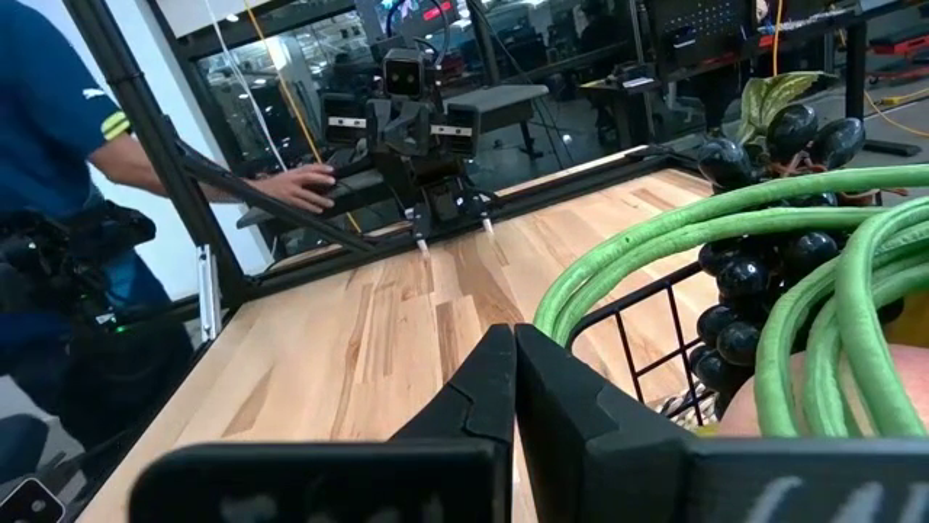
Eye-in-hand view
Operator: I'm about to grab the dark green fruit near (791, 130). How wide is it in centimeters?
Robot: 2.3 cm
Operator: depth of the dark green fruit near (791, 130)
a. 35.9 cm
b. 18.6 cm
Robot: b. 18.6 cm
